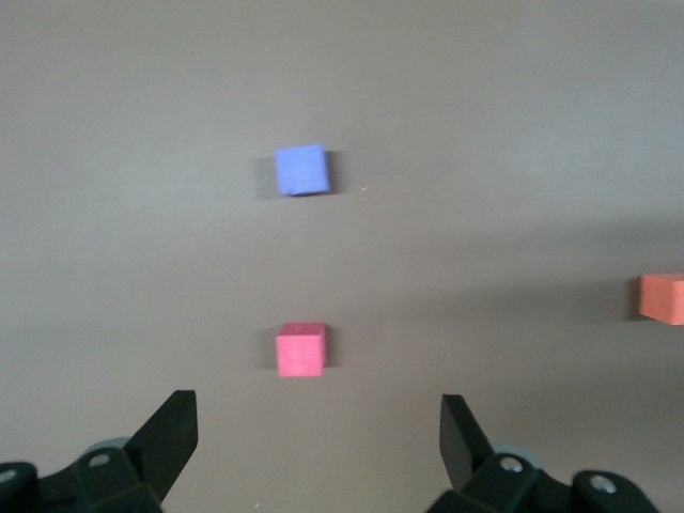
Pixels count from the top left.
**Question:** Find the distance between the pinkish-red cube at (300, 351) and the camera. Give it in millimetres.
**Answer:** 568

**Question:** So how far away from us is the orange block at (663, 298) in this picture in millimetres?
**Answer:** 560

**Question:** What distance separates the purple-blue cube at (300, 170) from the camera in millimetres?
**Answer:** 532

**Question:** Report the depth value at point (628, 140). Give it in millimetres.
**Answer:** 574

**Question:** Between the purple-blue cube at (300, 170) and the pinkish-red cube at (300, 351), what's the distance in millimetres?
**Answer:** 242

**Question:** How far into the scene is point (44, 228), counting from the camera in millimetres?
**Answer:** 613

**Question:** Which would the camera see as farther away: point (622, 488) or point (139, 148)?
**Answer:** point (139, 148)

